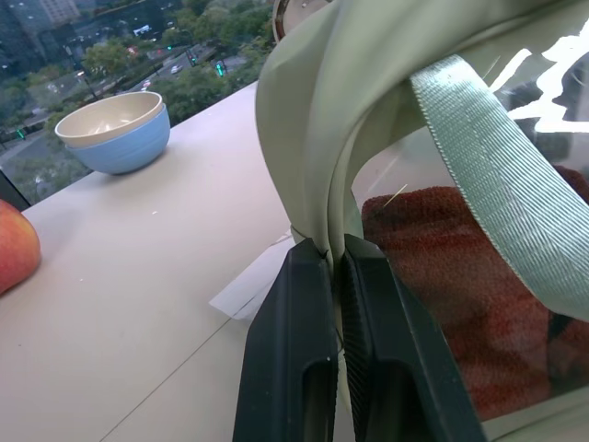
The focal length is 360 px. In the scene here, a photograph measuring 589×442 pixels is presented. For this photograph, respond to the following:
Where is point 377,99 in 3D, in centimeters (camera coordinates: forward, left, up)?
(8.0, -1.8, 2.7)

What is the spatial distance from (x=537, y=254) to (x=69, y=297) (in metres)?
0.32

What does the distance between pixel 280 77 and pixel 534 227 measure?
0.228 feet

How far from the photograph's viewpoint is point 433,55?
85mm

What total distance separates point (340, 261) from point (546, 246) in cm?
4.5

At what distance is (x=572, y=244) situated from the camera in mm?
75

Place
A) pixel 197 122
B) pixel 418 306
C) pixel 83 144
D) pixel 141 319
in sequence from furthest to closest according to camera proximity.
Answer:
pixel 197 122, pixel 83 144, pixel 141 319, pixel 418 306

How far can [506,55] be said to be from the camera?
8.9cm

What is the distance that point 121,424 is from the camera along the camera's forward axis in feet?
0.62

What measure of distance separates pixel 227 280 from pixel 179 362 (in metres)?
0.06

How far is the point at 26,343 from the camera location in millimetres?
257

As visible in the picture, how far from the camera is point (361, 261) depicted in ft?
0.25

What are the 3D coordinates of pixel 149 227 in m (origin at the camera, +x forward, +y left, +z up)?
(0.344, 0.137, -0.005)

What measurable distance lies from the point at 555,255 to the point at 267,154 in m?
0.07

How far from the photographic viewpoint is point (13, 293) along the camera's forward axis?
0.31m

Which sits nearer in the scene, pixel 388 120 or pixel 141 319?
pixel 388 120

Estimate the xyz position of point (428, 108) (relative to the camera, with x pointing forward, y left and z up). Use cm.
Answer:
(8.4, -3.1, 2.7)

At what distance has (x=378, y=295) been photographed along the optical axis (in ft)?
0.22

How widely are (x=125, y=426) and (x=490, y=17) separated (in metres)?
0.23

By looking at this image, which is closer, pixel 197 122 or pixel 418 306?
pixel 418 306

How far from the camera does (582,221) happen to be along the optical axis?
74 mm

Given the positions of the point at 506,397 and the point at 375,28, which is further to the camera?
the point at 506,397

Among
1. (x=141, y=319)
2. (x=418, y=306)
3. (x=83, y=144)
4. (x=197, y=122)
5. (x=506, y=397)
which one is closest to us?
(x=418, y=306)
